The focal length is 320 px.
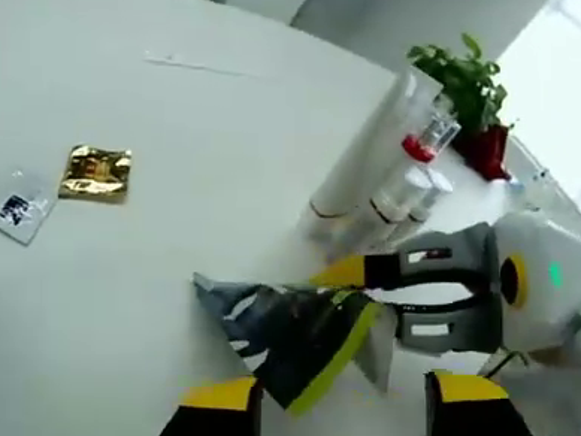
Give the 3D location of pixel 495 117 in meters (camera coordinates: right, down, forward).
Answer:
(0.648, -0.340, 0.834)

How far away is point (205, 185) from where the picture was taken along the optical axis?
300 millimetres

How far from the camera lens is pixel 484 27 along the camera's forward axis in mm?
1919

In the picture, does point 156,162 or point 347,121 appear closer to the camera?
point 156,162

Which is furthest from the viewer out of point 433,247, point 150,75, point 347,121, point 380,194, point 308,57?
point 308,57

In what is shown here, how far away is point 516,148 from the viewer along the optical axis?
6.256 feet

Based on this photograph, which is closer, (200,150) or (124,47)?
(200,150)

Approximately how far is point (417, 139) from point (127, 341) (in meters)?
0.28

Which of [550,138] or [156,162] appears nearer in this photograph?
[156,162]

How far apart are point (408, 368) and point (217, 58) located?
22.43 inches

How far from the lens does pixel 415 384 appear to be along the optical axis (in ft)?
0.81

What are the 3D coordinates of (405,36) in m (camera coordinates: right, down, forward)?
(1.008, -1.729, 2.484)

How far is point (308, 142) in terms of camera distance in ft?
1.50

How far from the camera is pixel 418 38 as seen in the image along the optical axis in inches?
94.09

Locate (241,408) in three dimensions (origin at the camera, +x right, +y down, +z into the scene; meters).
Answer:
(-0.016, 0.054, 0.079)

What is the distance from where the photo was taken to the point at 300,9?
10.922 feet

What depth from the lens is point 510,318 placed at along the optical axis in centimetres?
12.6

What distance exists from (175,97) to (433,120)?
315 millimetres

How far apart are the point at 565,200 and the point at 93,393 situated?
100.65 inches

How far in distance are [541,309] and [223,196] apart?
0.27 metres

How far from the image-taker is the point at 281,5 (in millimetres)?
2550

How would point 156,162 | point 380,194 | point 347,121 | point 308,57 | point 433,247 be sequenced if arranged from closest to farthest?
point 433,247 → point 380,194 → point 156,162 → point 347,121 → point 308,57

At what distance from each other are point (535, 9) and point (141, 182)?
9.553 ft
